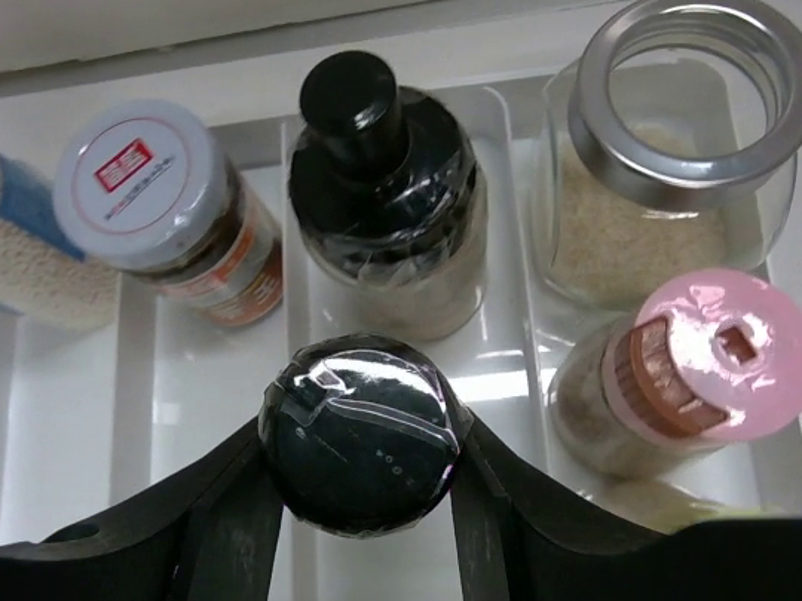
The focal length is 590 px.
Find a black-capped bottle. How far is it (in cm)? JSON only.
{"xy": [361, 451], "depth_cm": 12.0}
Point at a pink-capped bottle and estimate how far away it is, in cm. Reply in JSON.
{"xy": [683, 370], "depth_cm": 14.7}
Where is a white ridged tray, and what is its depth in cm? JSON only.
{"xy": [208, 402], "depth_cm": 27.9}
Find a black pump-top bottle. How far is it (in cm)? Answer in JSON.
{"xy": [383, 192], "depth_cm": 16.4}
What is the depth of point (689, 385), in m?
0.146
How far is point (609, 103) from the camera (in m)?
0.174
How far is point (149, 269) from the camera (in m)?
0.209
